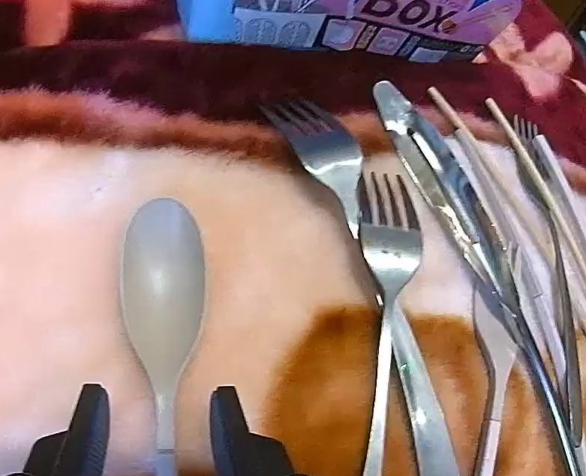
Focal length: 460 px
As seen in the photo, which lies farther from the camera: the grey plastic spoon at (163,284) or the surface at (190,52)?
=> The surface at (190,52).
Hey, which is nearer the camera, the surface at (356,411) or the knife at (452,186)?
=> The surface at (356,411).
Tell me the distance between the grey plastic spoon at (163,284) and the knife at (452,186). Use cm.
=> 13.0 centimeters.
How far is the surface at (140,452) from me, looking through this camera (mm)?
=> 123 millimeters.
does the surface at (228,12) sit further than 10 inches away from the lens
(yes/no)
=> No.
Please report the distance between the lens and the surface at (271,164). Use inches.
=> 7.1 inches.
